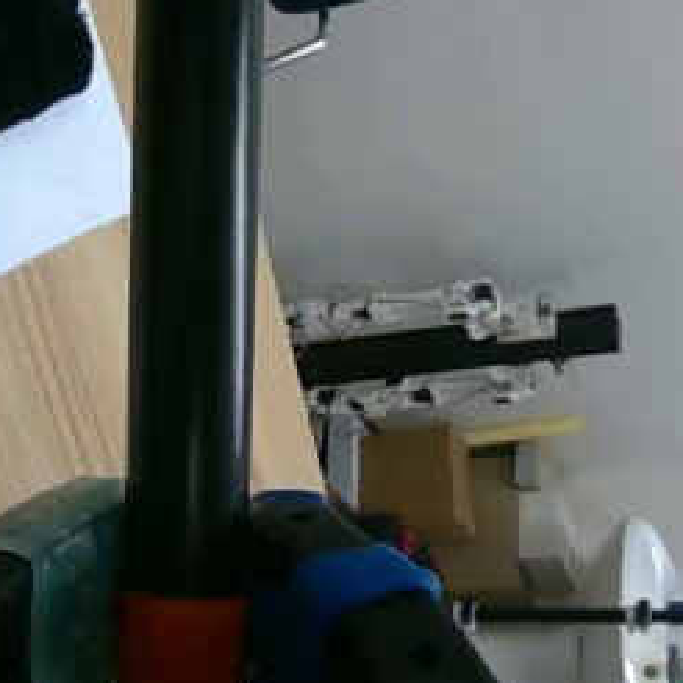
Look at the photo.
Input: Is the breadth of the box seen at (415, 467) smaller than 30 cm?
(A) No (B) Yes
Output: B
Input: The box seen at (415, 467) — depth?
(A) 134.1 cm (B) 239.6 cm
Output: B
